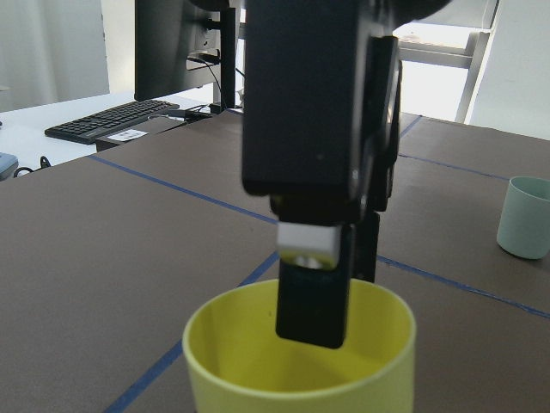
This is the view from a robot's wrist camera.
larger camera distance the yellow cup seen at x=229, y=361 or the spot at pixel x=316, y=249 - the yellow cup seen at x=229, y=361
